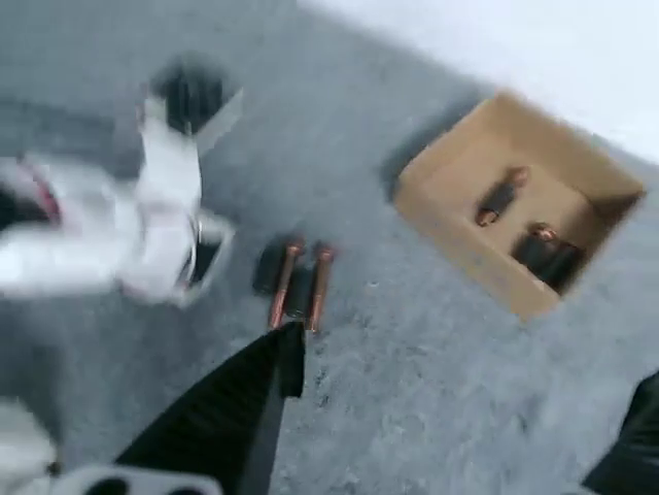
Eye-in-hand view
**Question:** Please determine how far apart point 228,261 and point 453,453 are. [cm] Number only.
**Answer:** 22.2

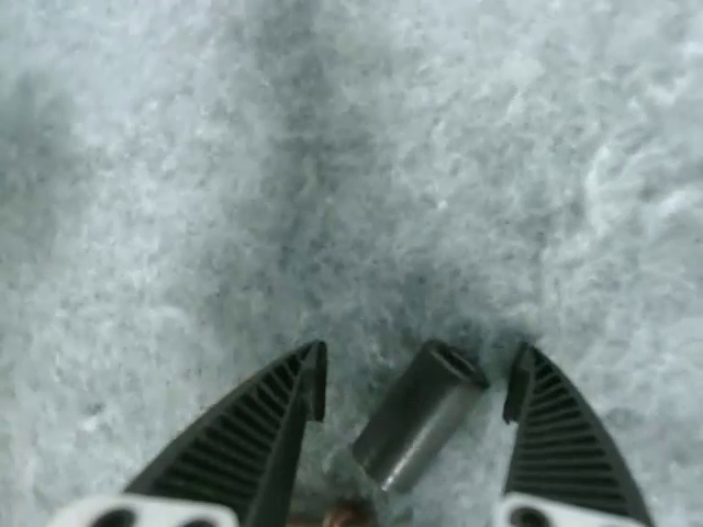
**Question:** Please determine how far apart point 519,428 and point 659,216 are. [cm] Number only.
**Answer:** 5.4

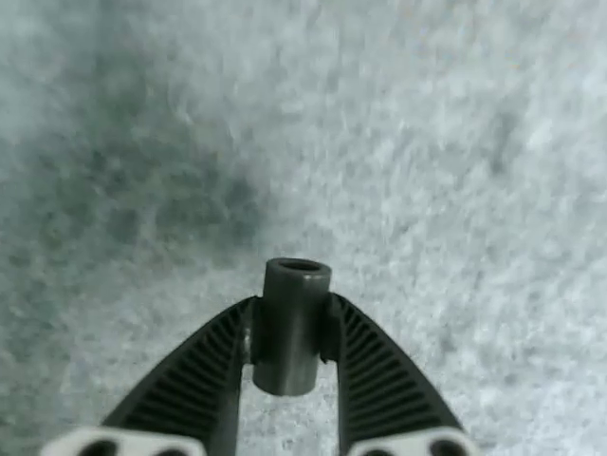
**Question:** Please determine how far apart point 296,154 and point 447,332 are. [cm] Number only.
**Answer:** 9.7

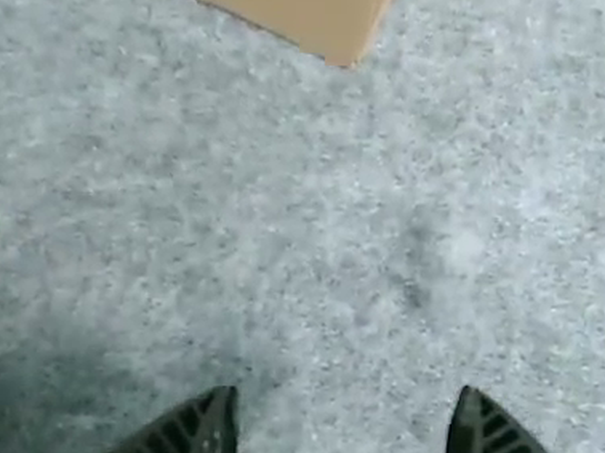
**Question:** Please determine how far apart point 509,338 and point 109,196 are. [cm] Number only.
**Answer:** 11.4

